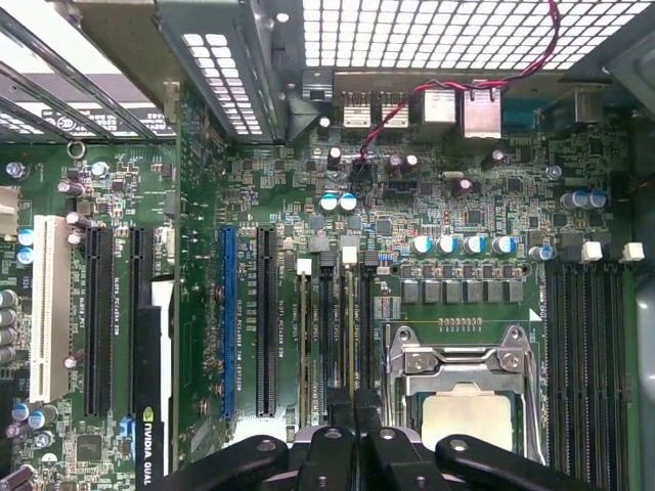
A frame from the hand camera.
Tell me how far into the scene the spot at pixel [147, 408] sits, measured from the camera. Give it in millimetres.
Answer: 129 mm
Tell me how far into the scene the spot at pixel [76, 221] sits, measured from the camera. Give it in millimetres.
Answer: 190 mm
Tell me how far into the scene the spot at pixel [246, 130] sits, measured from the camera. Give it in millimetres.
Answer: 184 mm
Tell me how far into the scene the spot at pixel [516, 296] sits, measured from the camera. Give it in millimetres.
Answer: 196 mm
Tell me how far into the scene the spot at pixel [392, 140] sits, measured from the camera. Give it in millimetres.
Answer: 204 mm
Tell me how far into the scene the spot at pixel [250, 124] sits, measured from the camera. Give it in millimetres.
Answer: 177 mm
